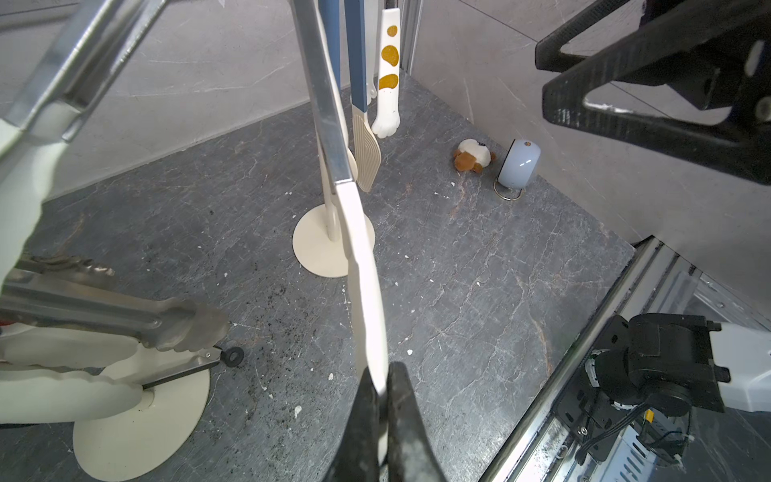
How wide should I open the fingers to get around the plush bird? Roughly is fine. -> 0.08 meters
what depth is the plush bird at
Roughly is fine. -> 0.57 meters
